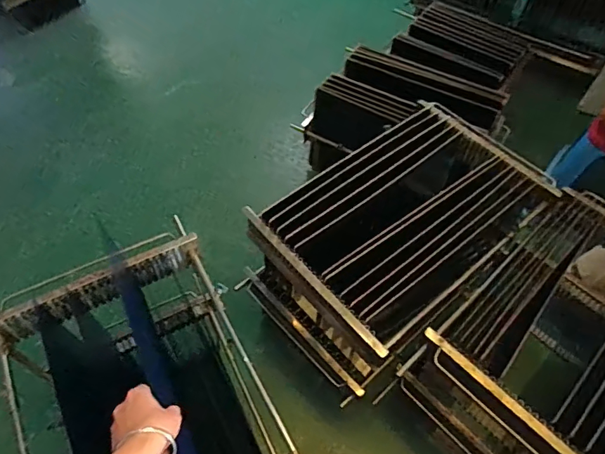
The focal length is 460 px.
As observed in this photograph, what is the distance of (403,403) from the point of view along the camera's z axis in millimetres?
1241

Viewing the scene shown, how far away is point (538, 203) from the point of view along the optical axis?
1.114 metres

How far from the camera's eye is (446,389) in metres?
1.014

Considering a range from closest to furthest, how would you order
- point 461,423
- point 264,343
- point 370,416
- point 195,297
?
point 461,423
point 195,297
point 370,416
point 264,343

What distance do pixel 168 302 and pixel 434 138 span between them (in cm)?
75.0

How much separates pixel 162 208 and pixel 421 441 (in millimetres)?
1141

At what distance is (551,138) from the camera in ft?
7.302

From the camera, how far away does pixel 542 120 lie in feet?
7.306

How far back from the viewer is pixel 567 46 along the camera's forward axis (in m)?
2.059

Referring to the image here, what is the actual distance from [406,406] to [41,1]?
249.5cm

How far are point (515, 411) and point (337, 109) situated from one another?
1.101 m

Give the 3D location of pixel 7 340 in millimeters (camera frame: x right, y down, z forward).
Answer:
(-557, 215, 867)

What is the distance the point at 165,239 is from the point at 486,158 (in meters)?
0.786

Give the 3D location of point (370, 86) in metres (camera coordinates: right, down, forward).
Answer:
(0.247, -0.513, 1.678)

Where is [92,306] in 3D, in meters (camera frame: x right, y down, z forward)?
(-0.419, 0.159, 0.917)

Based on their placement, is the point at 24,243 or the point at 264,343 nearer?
the point at 264,343

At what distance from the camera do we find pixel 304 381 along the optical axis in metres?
1.356

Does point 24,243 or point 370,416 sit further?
point 24,243

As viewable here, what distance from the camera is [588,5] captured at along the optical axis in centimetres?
193.8

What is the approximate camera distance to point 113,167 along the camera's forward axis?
1.786 meters

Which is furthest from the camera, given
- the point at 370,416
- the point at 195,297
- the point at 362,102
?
the point at 362,102

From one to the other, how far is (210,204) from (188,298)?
58.4 centimetres

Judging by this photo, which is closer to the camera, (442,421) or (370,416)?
(442,421)
